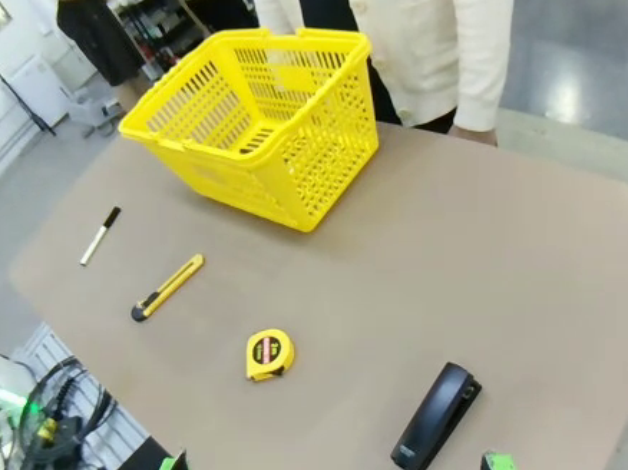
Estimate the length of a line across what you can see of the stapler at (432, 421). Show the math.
Real size ≈ 11.5 cm
Opposite edges: (400, 468), (467, 371)
Apparent size = √((467 - 400)² + (468 - 371)²) = 118 px
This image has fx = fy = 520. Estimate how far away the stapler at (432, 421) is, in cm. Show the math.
Distance = focal length · real size / apparent size = 520 · 11.5 / 118 = 50.7 cm
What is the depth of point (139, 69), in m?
2.287
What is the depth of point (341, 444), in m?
0.556
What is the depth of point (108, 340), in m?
0.781
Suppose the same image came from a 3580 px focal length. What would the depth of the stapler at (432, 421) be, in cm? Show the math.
Distance = focal length · real size / apparent size = 3580 · 11.5 / 118 = 348.9 cm
